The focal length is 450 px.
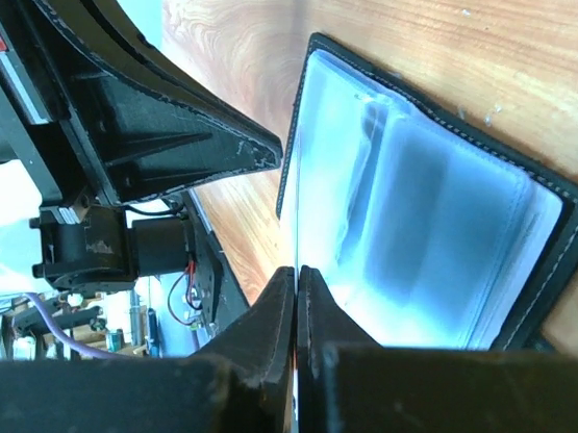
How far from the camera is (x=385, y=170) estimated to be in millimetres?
161

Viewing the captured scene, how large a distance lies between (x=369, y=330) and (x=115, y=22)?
167mm

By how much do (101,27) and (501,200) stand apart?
16.8 centimetres

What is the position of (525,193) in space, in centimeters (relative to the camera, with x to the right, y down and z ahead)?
(6.0, -0.6, 11.1)

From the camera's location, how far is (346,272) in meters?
0.19

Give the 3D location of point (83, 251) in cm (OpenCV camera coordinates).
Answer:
(-19.1, 3.3, 41.7)

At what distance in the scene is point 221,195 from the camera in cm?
40.8

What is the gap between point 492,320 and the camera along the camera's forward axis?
0.12 metres

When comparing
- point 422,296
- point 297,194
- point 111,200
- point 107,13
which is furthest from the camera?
point 297,194

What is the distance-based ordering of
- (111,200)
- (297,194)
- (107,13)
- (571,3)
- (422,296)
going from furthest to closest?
(297,194)
(111,200)
(107,13)
(422,296)
(571,3)

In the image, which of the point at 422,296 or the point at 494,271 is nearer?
the point at 494,271

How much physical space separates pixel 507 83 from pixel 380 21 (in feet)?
0.22

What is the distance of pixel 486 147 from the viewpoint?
4.86 inches

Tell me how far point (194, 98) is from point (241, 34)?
0.462 ft

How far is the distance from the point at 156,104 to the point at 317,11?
89 mm

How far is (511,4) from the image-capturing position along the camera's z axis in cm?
11.8

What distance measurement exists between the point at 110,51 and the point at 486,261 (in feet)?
0.52

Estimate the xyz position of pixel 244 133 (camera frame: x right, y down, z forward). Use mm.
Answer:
(-20, -38, 205)

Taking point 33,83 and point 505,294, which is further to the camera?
point 33,83

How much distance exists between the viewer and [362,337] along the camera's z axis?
0.283 ft

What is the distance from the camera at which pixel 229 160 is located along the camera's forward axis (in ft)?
0.70

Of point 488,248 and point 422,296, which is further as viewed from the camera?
point 422,296

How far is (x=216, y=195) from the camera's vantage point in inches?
16.68
